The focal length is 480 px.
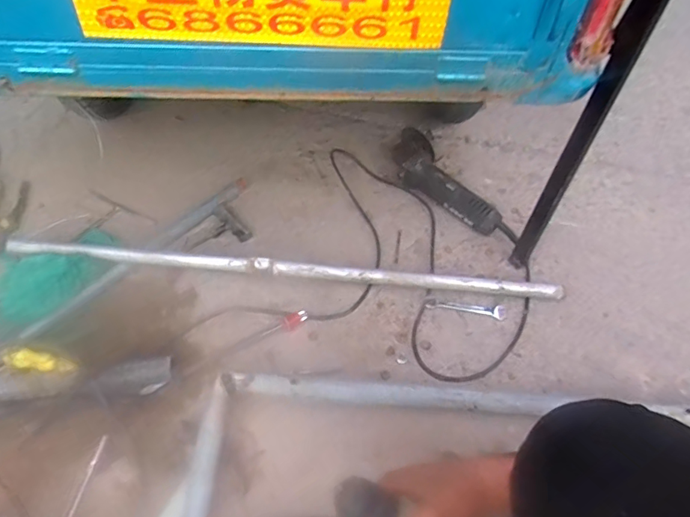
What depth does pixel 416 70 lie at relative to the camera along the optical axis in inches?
23.29

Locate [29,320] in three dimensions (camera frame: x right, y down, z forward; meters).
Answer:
(-0.493, 0.096, 0.752)

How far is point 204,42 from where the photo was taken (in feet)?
1.82

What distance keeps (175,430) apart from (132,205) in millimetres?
500

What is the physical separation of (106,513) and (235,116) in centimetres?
88.3

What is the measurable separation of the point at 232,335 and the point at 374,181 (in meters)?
0.46

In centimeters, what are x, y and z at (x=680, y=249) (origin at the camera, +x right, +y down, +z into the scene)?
(70.5, -1.8, 101.3)

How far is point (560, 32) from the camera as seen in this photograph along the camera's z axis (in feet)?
1.85

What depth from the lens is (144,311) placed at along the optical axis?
813 millimetres

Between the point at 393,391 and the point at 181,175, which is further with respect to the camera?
the point at 181,175

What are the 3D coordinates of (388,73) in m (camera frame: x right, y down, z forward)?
(0.054, -0.229, 0.595)

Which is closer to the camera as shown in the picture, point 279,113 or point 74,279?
point 74,279

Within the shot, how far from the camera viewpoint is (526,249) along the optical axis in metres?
0.93

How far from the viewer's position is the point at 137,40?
54.8 centimetres

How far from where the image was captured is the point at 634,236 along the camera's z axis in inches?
41.02

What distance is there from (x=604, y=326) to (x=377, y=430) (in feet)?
1.53

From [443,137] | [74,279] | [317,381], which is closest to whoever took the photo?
[317,381]

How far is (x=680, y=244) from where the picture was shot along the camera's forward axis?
1.03 metres

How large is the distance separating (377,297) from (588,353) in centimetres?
37.0

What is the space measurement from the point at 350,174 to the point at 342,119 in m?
0.25

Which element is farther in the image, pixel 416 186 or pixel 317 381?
pixel 416 186

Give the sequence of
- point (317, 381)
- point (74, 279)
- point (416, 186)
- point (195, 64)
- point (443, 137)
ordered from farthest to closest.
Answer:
1. point (443, 137)
2. point (416, 186)
3. point (74, 279)
4. point (317, 381)
5. point (195, 64)

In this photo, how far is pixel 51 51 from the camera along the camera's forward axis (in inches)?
21.50
